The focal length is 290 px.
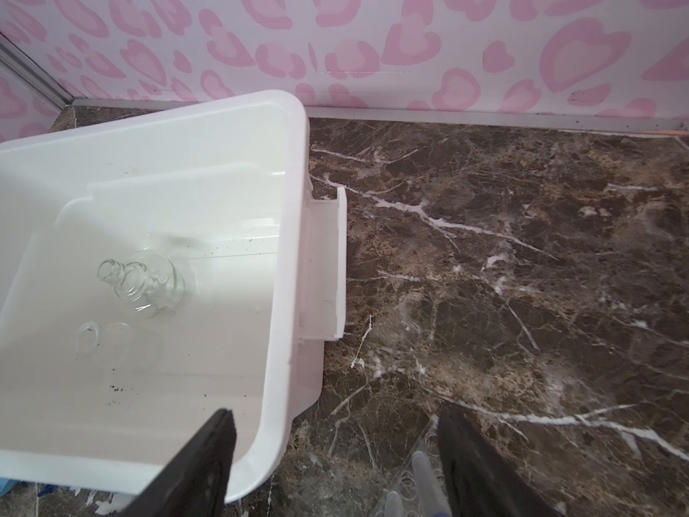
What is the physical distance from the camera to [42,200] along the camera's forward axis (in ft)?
0.961

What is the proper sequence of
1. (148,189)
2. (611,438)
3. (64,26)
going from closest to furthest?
1. (611,438)
2. (148,189)
3. (64,26)

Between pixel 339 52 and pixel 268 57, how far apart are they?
0.348 ft

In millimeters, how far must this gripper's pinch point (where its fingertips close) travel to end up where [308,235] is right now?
118

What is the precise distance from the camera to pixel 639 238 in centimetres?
29.6

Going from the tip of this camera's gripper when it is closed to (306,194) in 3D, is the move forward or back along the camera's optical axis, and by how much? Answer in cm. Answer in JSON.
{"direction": "forward", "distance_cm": 9.0}

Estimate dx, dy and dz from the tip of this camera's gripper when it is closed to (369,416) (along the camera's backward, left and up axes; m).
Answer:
(-0.190, -0.028, -0.094)

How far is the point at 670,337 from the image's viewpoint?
264 mm

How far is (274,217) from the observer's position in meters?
0.333

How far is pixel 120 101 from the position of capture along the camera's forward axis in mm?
553

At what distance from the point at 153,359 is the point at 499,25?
1.722 ft

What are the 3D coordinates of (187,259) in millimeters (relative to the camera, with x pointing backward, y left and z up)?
(-383, 213, -1)

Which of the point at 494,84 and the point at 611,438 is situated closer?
the point at 611,438

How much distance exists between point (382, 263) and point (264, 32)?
322 mm

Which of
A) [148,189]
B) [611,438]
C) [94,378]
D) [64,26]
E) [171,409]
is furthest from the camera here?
[64,26]

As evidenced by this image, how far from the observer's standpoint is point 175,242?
15.41 inches

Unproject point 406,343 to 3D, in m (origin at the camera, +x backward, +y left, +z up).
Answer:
(-0.300, -0.063, -0.082)

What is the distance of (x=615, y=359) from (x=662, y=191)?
175 millimetres

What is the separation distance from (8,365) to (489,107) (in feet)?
1.950

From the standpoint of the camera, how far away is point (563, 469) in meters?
0.246

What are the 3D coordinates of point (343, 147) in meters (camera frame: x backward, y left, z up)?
(-0.401, 0.002, 0.143)

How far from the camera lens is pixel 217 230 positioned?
366 millimetres

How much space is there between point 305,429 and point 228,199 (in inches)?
9.34

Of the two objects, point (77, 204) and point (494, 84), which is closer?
point (77, 204)

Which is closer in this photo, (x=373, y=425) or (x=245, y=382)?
(x=373, y=425)

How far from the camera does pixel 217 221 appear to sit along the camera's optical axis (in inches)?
13.73

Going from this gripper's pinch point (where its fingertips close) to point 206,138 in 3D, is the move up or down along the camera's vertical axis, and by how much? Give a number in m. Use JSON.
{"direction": "up", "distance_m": 0.144}
